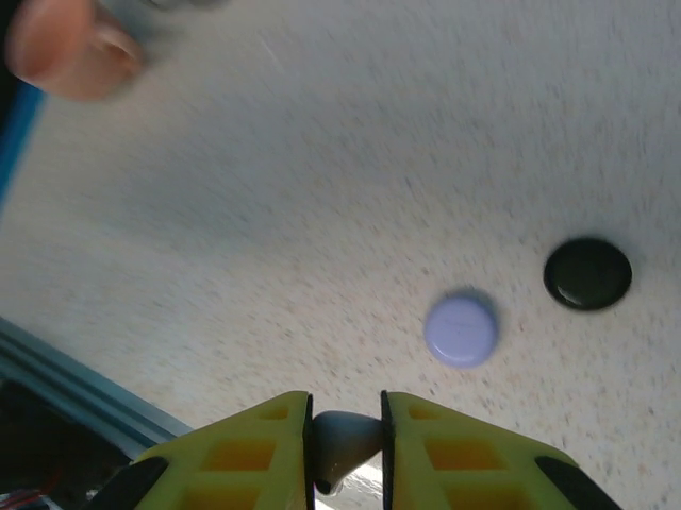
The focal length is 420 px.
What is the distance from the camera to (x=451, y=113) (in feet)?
1.083

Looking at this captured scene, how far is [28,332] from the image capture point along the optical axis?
18.69 inches

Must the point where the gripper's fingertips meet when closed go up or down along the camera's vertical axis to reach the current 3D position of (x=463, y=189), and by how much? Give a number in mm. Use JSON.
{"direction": "up", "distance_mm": 87}

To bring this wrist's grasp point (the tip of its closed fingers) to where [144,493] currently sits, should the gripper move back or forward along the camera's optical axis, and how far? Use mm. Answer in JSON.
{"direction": "back", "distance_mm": 39}

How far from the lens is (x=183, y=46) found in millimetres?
467

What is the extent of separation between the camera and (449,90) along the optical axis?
334mm

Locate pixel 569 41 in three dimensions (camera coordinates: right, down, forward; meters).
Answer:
(0.169, -0.162, 0.306)

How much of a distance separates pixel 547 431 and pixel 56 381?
0.473 meters

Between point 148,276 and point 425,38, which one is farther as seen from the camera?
point 148,276

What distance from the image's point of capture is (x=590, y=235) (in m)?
0.276

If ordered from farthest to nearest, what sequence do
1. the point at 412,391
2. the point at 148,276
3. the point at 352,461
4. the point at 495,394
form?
the point at 148,276, the point at 412,391, the point at 495,394, the point at 352,461

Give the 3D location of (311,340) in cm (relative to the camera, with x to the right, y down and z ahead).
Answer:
(-2.5, 6.6, 33.7)

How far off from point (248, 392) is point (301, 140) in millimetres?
227

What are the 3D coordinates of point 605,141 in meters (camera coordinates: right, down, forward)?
(0.181, -0.081, 0.283)

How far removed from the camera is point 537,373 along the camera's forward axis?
0.892ft

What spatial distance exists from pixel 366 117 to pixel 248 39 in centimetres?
17.4

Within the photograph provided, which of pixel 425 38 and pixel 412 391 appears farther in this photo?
pixel 425 38

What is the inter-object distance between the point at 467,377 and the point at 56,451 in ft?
1.273

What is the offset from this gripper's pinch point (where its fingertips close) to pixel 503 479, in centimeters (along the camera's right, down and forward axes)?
(2.1, -0.4, -3.6)

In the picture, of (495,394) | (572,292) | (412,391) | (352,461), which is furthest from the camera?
(412,391)

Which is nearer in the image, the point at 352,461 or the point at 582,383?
the point at 352,461

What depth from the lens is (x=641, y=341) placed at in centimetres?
25.4

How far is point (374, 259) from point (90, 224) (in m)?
0.341

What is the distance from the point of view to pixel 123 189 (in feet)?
1.501

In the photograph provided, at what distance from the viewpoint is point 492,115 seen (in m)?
0.317

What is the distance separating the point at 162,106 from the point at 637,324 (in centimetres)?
48.3

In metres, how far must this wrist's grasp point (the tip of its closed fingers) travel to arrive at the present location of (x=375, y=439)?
0.008
